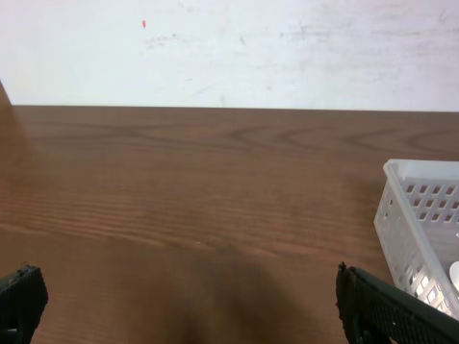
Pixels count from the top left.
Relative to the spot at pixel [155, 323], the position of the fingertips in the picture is higher.
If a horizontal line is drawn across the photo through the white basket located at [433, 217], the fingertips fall below it.
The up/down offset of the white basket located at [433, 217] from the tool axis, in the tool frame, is 13.6 cm down.
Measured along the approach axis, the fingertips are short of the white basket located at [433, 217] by 23.6 cm.
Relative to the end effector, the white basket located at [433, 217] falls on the right.
